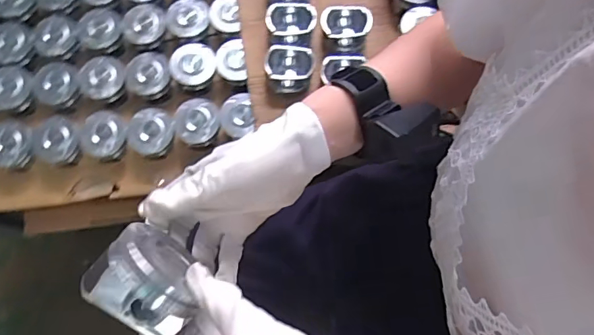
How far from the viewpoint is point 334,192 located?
53.3 centimetres

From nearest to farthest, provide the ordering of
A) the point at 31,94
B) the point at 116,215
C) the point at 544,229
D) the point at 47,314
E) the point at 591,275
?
the point at 591,275 → the point at 544,229 → the point at 31,94 → the point at 116,215 → the point at 47,314

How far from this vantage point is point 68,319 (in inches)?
42.21

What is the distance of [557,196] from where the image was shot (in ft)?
0.879

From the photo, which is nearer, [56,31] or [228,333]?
[228,333]

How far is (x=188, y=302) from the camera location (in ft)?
0.988

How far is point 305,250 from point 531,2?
1.200 feet

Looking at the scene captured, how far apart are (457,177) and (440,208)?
39 millimetres

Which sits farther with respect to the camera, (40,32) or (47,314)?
(47,314)

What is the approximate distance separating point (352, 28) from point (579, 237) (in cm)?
57.4

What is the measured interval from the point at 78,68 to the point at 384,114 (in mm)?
608

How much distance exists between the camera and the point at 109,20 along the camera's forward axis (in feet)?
2.597

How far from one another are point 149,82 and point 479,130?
1.943 feet

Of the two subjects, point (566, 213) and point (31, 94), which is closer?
point (566, 213)

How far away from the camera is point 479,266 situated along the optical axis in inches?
12.68

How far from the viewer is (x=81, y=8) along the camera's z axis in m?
0.810

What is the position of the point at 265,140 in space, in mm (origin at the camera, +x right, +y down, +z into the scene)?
(-23, -19, 340)

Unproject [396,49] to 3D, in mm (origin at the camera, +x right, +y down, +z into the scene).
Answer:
(83, -99, 408)

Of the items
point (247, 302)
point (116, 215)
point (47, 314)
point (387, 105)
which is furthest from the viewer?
point (47, 314)

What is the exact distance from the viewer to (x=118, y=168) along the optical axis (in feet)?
2.526

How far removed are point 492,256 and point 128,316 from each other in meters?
0.239

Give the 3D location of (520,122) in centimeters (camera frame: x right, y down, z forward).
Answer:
(12.8, -2.6, 28.0)

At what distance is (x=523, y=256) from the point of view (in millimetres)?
291
